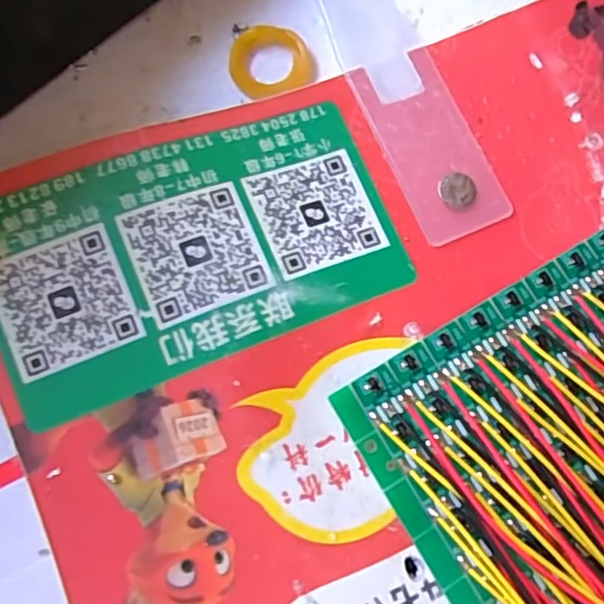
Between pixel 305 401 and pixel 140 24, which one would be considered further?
pixel 140 24

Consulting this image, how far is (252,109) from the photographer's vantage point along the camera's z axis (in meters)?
0.129

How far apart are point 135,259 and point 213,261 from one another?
0.049 feet

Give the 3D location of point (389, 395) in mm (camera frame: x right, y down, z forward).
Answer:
(17, 18, 115)

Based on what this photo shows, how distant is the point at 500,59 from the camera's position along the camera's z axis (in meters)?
0.137

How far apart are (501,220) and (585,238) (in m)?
0.018

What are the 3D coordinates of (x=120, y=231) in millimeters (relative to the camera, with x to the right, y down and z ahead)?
(-35, -14, 116)

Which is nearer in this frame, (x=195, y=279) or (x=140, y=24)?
(x=195, y=279)

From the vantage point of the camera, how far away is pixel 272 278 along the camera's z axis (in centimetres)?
11.8

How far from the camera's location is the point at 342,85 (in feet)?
0.437

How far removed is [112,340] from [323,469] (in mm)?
47

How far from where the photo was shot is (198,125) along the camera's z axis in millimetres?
124

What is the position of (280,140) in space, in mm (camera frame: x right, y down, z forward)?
(-5, -35, 128)

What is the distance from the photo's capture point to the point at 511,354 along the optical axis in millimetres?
119

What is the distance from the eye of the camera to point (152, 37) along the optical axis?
0.454 ft

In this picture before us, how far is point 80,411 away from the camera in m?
0.111

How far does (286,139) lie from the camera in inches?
5.06

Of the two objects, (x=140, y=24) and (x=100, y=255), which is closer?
(x=100, y=255)

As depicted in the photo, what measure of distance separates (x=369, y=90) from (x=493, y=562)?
100mm

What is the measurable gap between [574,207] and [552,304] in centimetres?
2.4

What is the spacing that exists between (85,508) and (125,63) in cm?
9.6
